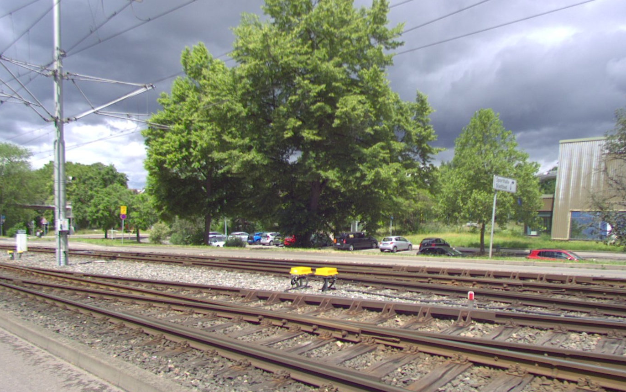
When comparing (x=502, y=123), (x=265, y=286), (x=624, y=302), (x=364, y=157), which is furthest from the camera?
(x=502, y=123)

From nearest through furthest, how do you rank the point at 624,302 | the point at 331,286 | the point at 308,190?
the point at 624,302
the point at 331,286
the point at 308,190

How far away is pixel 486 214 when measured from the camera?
34847 millimetres

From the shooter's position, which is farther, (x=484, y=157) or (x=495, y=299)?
(x=484, y=157)

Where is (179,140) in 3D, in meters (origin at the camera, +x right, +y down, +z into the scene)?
(-8.43, -3.36, 29.61)

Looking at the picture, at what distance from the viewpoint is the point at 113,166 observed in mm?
78550

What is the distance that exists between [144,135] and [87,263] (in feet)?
45.4

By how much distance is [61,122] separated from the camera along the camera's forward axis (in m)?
17.8

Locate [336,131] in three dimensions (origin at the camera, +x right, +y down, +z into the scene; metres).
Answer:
(1.32, -3.50, 25.65)

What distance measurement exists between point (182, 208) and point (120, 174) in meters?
50.3

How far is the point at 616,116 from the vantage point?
19133 mm

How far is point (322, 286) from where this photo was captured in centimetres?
1017

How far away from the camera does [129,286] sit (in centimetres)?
1137

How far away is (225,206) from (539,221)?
25.0 m

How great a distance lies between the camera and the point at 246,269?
13490mm

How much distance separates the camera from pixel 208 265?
15067 millimetres

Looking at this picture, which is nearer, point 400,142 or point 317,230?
point 400,142

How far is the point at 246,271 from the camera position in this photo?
13.5m

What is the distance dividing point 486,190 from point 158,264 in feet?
89.9

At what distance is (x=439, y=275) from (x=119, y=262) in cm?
1372

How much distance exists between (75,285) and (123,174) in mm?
71623

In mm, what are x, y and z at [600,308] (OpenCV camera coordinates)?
(4298, 1625, 6531)

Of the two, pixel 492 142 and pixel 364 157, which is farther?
pixel 492 142
